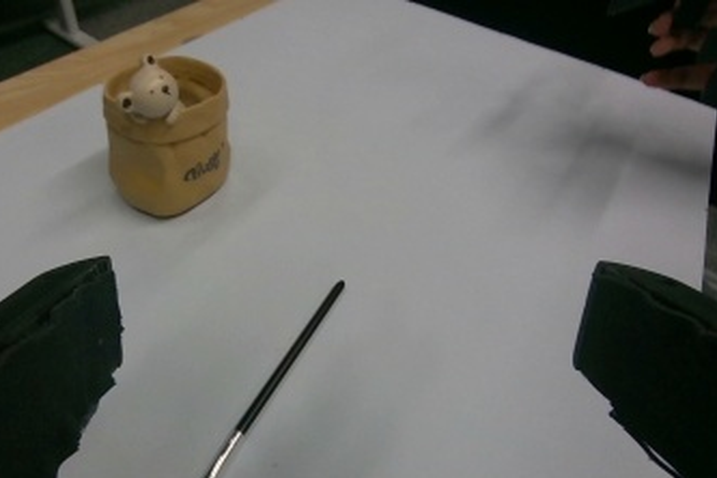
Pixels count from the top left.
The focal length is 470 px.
Query: How long is the tan bag-shaped pot, measured along its longest visible side? (Unit: inches) Answer in JSON.
Result: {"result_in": 4.2}
Query: width of the tan bag-shaped pot? (Unit: inches) Answer in JSON.
Result: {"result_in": 2.9}
Query: From the camera, how far is the tan bag-shaped pot? (Unit: inches) Answer in JSON.
Result: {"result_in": 10.8}
Query: how far is the thin black pen at [274, 386] from the tan bag-shaped pot at [169, 136] in real life
(Unit: inches) Answer in JSON.
Result: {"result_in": 6.1}
